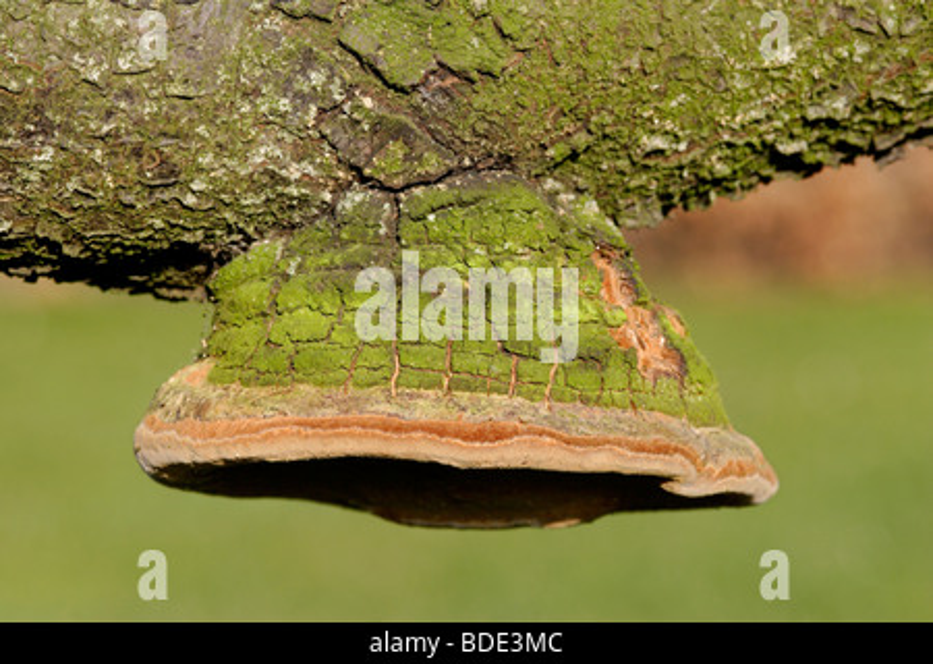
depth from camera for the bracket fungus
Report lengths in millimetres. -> about 586 mm
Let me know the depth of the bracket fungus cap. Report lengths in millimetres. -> about 577 mm
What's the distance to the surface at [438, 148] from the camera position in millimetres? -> about 607 mm
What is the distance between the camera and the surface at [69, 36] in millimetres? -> about 584 mm
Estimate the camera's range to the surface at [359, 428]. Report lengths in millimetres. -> about 578 mm
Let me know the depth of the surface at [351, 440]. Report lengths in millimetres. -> about 577 mm
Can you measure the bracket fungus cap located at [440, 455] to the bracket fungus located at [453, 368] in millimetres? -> about 25 mm
